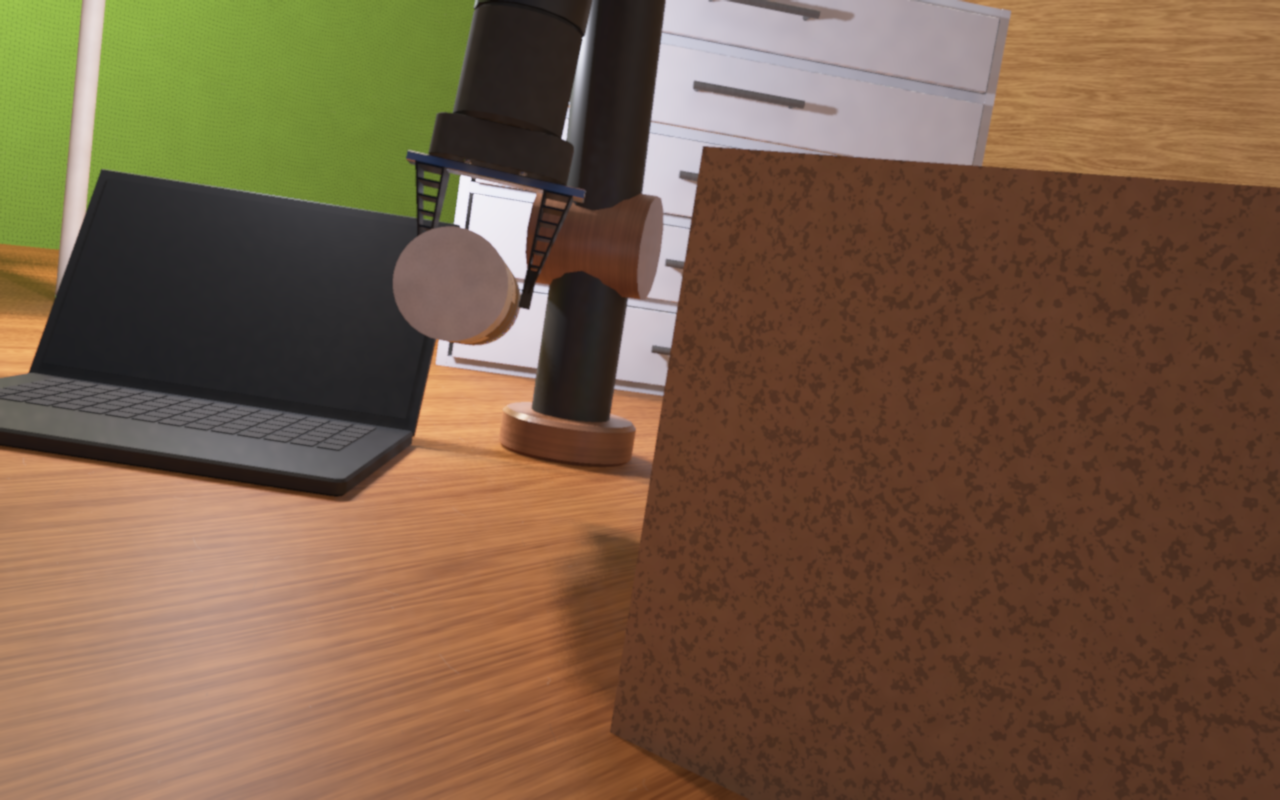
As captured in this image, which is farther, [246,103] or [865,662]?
[246,103]

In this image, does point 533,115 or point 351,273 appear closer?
point 533,115

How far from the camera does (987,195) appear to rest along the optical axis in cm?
33.2

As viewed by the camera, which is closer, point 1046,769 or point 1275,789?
point 1275,789

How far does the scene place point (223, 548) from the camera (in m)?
0.569

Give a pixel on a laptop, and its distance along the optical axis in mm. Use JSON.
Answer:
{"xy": [226, 339], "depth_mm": 932}

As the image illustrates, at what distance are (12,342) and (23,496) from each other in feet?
2.029

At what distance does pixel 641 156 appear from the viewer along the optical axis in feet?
3.078

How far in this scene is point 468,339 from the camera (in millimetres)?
594

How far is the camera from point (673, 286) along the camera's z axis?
1534mm

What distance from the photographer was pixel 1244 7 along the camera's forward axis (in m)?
2.668

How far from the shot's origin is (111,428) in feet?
2.465

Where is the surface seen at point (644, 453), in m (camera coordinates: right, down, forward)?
(0.004, 0.051, 1.057)

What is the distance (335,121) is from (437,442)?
98.44 inches

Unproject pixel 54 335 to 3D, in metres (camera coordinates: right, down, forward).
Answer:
(-0.487, -0.054, 0.924)

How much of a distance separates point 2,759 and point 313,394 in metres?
0.603

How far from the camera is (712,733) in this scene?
392 millimetres

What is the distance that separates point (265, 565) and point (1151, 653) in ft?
1.345
